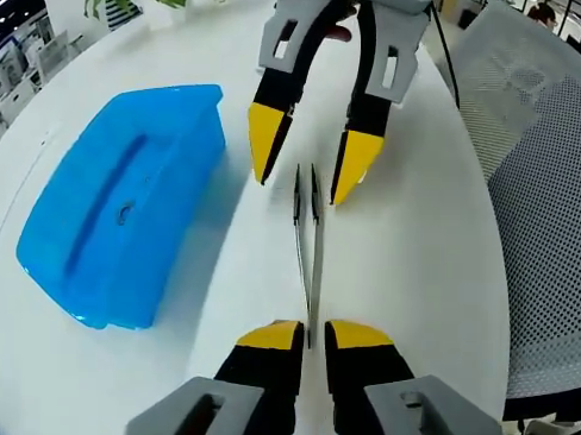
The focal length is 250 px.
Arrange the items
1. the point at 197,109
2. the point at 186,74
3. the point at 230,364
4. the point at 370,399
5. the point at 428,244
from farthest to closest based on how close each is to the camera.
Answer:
the point at 186,74 > the point at 197,109 > the point at 428,244 > the point at 230,364 > the point at 370,399

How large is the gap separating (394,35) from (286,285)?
15.4 cm

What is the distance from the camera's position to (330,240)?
0.15m

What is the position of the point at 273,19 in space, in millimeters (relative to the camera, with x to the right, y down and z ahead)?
(-13, -112, 110)

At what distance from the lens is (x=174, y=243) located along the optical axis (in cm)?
14.6

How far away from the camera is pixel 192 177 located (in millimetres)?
155

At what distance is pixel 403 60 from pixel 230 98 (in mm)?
184

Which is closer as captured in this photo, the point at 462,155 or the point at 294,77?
the point at 294,77

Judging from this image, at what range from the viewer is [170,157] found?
0.410 ft

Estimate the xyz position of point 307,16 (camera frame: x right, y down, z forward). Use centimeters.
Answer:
(0.7, -11.1, 10.6)

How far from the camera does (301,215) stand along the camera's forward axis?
16.1 centimetres

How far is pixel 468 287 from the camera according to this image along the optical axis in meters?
0.13

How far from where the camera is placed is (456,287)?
0.13 metres

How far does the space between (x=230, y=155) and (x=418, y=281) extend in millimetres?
163

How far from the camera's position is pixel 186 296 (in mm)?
136

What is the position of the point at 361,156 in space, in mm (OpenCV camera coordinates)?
(39, -34, 133)

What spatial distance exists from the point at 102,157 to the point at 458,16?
16.955 feet

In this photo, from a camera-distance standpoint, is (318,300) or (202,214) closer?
(318,300)

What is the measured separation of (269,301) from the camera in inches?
5.27

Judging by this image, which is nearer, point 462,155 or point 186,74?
point 462,155

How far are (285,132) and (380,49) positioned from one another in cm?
7.4

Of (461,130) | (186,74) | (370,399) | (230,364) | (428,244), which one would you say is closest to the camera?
(370,399)

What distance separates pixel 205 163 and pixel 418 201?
6.05 inches
